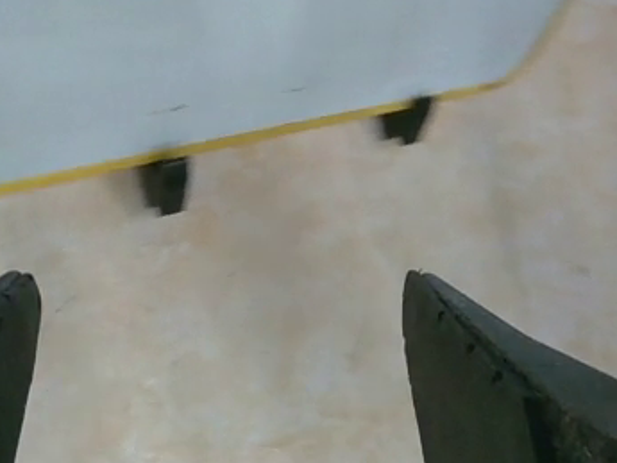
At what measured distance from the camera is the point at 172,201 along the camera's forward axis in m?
0.34

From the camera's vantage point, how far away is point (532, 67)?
0.53 metres

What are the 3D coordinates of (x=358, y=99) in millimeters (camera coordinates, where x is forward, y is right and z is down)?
(394, 24, -67)

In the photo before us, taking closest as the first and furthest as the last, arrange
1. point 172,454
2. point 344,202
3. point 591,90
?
1. point 172,454
2. point 344,202
3. point 591,90

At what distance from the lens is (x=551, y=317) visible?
1.671 ft

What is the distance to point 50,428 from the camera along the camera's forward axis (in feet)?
1.05

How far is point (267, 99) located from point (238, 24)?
5.2cm

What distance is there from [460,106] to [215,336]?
0.22m

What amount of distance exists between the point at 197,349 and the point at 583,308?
0.28 metres

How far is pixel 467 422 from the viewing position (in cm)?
10.8

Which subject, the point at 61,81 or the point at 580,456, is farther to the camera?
the point at 61,81

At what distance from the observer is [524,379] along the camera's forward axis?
0.306ft

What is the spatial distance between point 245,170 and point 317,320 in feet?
0.28

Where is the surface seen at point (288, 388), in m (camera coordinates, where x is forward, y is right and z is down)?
(0.391, -0.011, 0.078)

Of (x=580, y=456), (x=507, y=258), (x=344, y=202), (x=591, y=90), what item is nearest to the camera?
(x=580, y=456)

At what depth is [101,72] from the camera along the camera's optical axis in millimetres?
282

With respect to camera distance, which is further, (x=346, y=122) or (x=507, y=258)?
(x=507, y=258)

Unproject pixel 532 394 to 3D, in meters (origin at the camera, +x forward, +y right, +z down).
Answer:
(0.089, 0.024, 0.018)

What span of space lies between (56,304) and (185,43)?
0.13m

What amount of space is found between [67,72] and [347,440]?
0.24 m

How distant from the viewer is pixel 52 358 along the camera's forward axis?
324 millimetres

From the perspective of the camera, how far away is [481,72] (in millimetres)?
443

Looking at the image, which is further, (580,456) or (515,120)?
(515,120)
